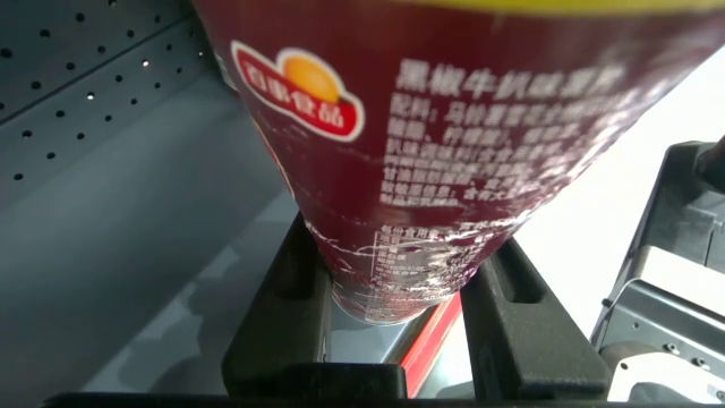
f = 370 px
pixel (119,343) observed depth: 22 centimeters
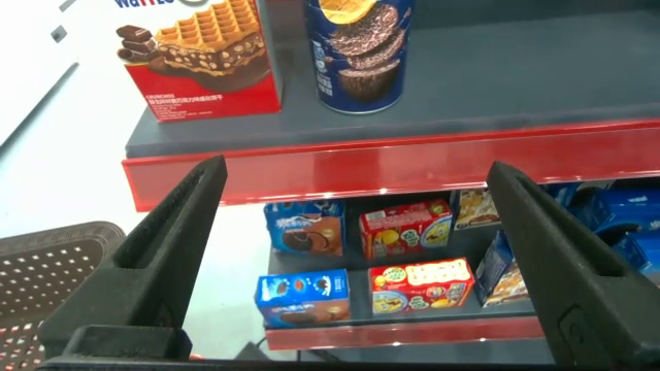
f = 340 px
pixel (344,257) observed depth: 59 centimeters
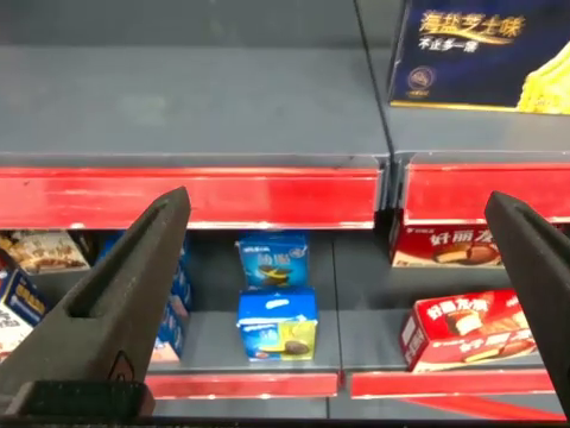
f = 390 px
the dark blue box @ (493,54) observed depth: 24 centimeters
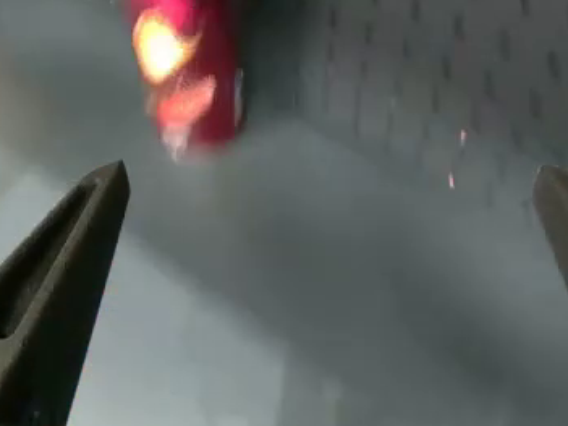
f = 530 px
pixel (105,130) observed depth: 40 centimeters
